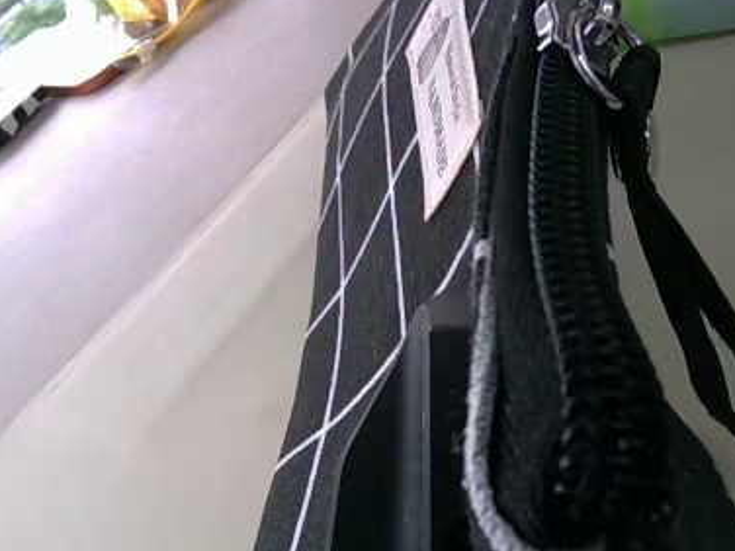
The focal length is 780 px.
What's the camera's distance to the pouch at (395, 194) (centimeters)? approx. 15.1 cm
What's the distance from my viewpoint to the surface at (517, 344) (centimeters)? approx. 6.5 cm
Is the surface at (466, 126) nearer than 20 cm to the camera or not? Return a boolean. true
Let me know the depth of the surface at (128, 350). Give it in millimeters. approx. 224 mm
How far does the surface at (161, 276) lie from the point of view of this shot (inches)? approx. 9.8 in
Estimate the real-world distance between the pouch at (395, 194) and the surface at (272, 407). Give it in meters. approx. 0.061 m
